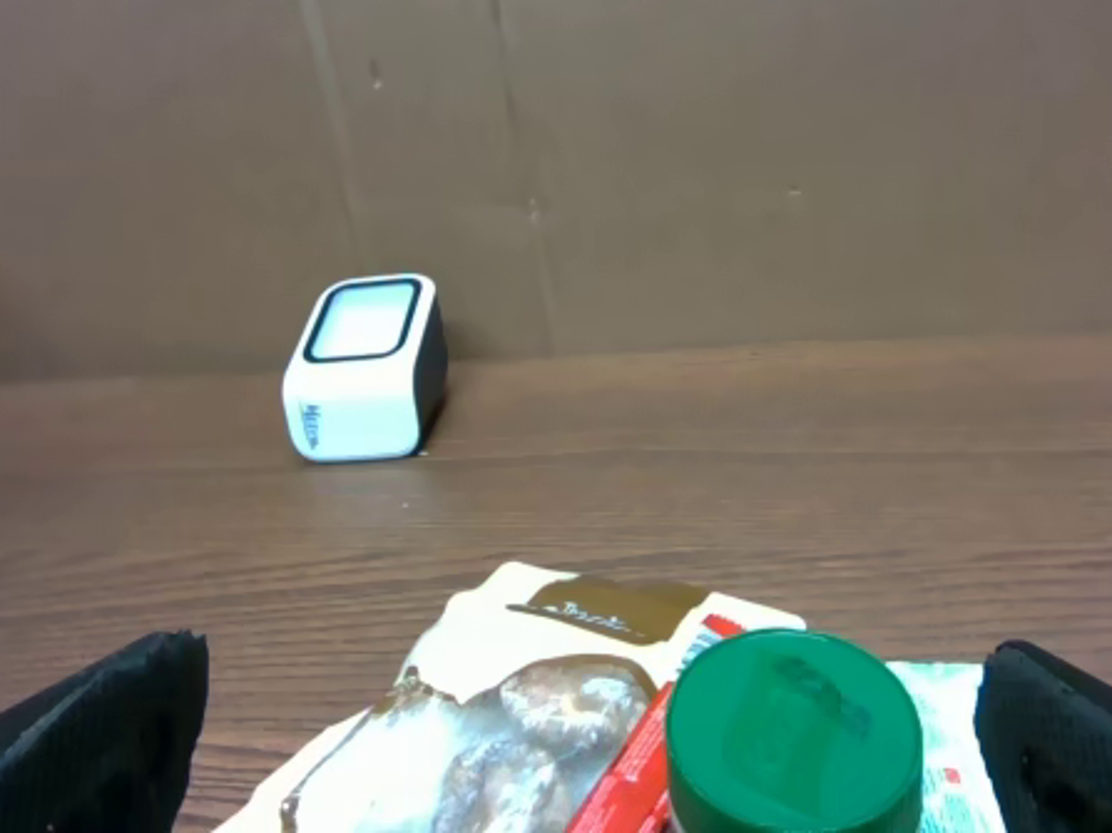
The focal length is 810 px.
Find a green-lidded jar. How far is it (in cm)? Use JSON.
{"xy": [792, 712], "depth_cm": 20.9}
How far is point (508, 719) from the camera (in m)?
0.29
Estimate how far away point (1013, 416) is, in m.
0.48
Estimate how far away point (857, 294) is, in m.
0.60
